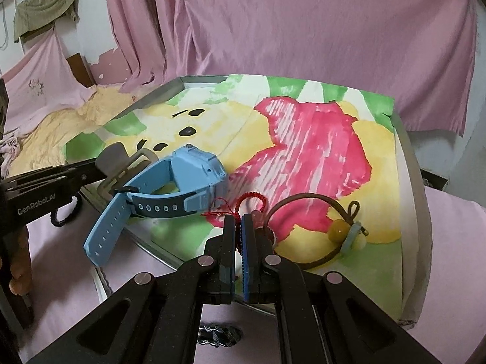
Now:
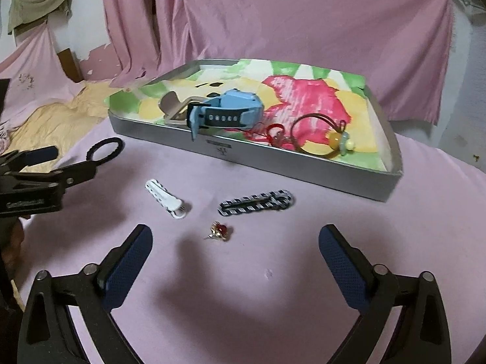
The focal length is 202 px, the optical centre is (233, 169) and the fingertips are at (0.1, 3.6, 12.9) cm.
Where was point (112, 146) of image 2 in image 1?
[72, 205]
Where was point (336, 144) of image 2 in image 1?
[339, 238]
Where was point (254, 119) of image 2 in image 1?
[207, 202]
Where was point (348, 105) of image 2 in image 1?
[368, 145]
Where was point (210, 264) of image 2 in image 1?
out of view
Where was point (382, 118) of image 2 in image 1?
[412, 168]
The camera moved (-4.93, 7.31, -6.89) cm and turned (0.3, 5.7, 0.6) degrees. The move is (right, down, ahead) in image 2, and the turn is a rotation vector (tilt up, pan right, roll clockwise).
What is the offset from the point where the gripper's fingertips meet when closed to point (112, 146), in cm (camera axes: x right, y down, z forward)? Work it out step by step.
Same point in image 1: (72, 205)
Lens distortion: too large to triangulate
Depth by eye ≈ 23.1 cm
Right of the camera ≈ -16.0 cm
Down from the camera ≈ -3.1 cm
Offset = (right, down, depth) − fingertips = (-16.0, -3.1, 23.1) − (0.1, 3.6, 12.9) = (-16.1, -6.7, 10.2) cm
Between the fingers? no
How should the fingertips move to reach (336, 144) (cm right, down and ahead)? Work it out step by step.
Same point in image 1: (339, 238)
Lens distortion: too large to triangulate
Depth by eye ≈ 19.0 cm
Right of the camera ≈ 10.8 cm
Down from the camera ≈ -2.6 cm
Offset = (right, down, depth) − fingertips = (10.8, -2.6, 19.0) − (0.1, 3.6, 12.9) = (10.7, -6.2, 6.1) cm
Between the fingers? no
